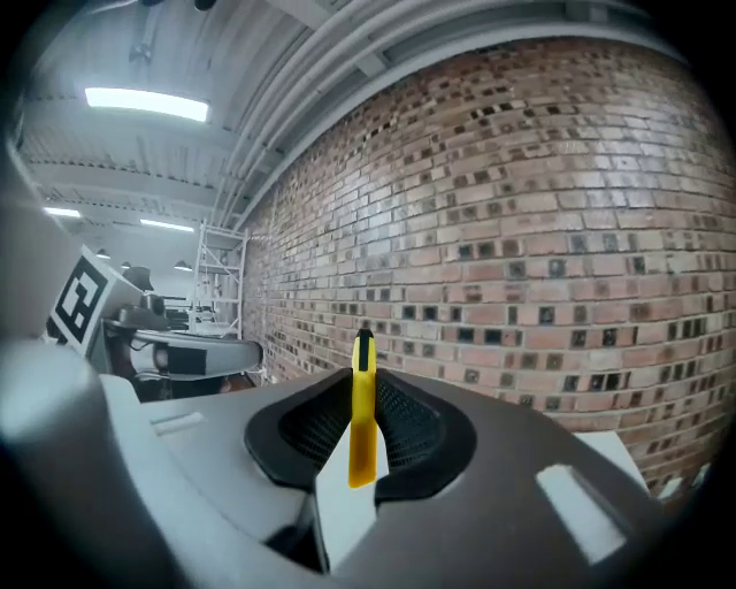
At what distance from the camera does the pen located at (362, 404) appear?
about 9.8 cm

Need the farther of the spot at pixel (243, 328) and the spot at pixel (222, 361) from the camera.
the spot at pixel (243, 328)

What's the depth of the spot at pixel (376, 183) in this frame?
about 70.6 cm

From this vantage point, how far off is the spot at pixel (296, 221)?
about 116.7 cm

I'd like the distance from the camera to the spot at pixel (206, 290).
about 177.6 cm

